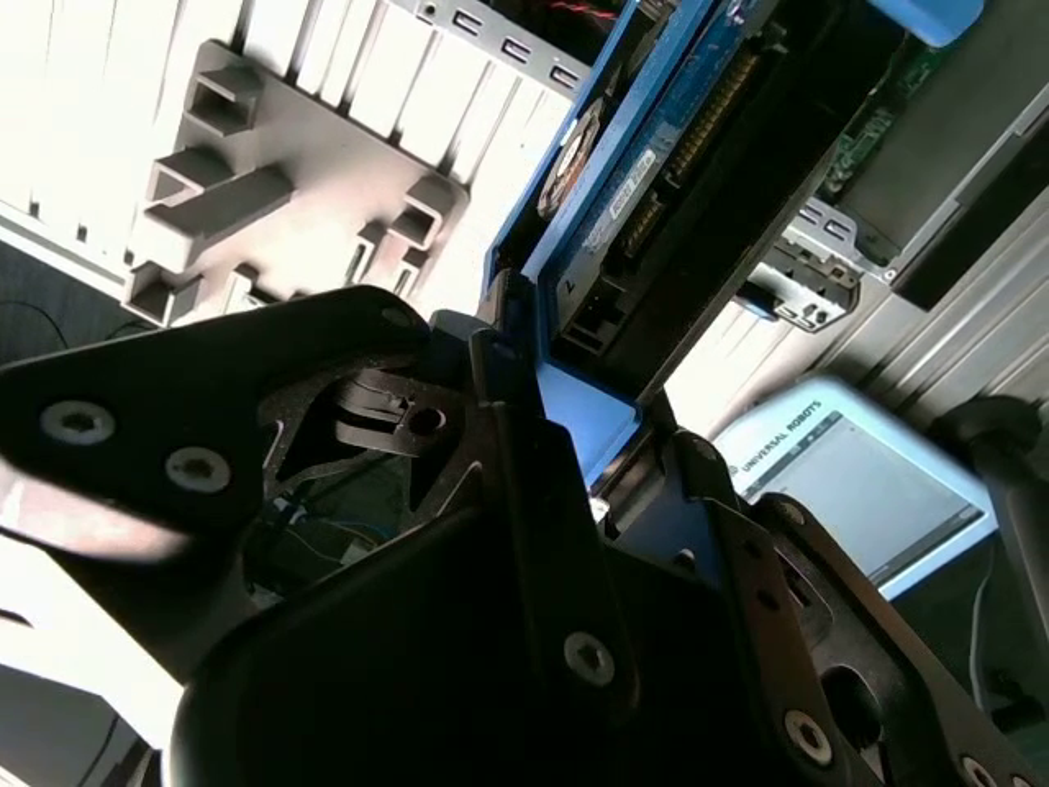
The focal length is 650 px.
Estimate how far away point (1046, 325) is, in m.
0.464
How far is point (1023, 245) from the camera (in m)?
0.438
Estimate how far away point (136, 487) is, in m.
0.064
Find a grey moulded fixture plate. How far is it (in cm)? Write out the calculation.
Position in the image: (312, 200)
Edges: (169, 156), (408, 296)
Apparent span = sqrt((408 - 169)^2 + (296 - 156)^2) = 277 px
Physical span: about 18.9 cm
Distance = focal length * physical span / apparent span = 650 * 18.9 / 277 = 44.4 cm
